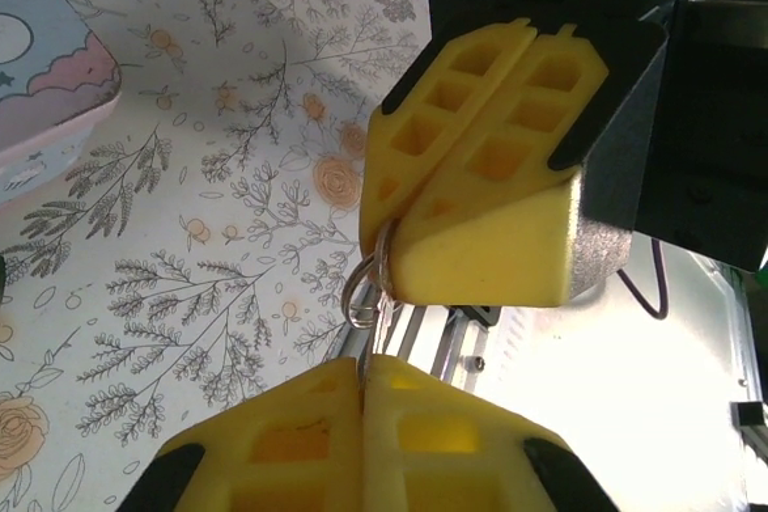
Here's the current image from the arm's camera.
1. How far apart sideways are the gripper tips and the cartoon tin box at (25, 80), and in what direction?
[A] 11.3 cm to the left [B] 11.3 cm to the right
[A]
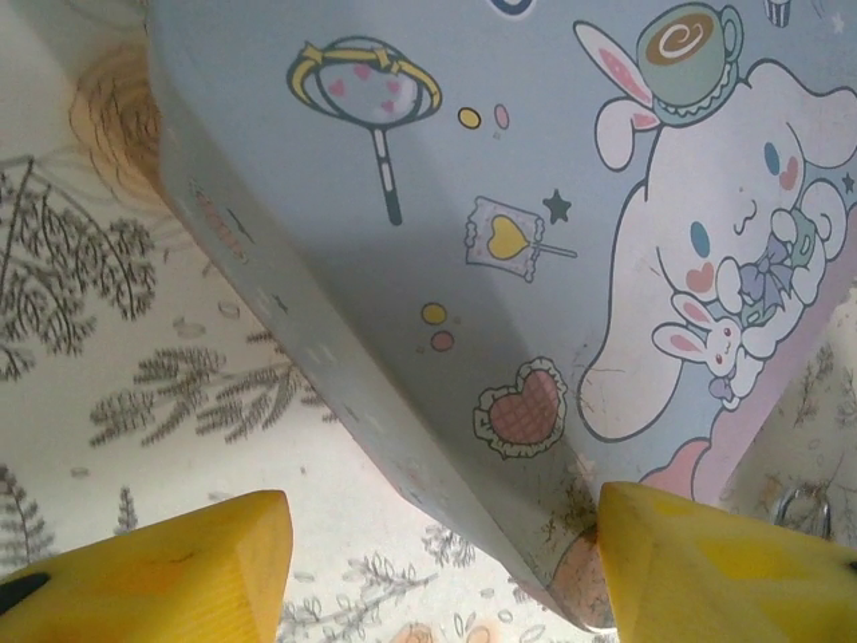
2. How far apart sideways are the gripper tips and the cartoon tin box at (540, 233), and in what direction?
1.6 cm to the right
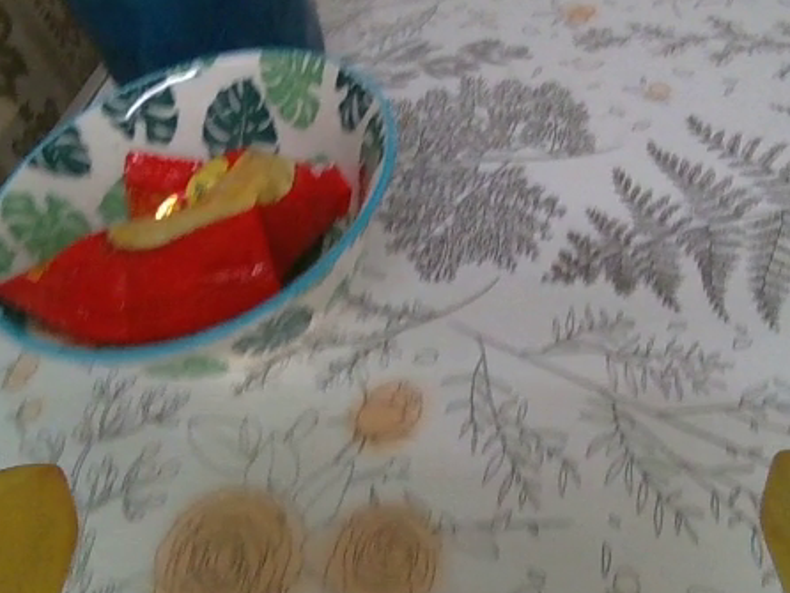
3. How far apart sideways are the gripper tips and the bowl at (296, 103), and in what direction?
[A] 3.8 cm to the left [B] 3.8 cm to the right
[A]
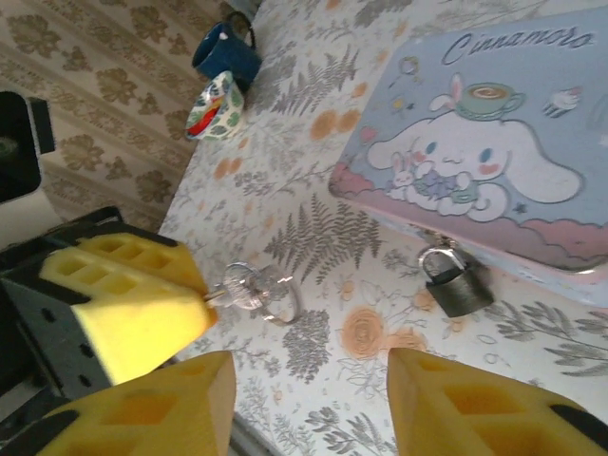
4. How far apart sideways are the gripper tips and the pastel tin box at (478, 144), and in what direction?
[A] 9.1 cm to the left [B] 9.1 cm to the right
[B]
